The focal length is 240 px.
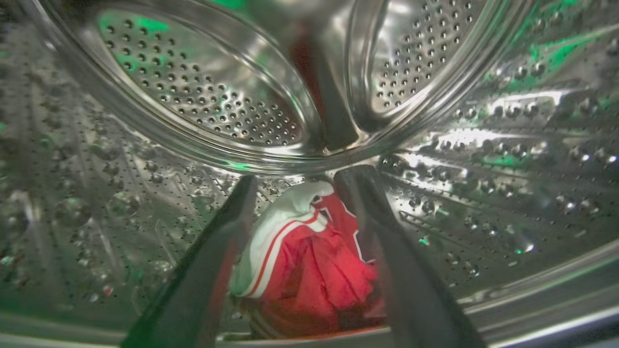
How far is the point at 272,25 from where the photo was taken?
269 millimetres

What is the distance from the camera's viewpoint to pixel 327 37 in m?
0.28

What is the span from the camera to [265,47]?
0.29 m

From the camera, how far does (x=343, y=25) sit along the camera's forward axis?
27.4 centimetres

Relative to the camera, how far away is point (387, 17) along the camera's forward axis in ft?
0.92

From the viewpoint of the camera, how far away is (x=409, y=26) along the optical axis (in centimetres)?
28.9

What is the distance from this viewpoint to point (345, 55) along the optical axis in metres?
0.30

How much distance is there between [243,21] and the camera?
0.27 meters
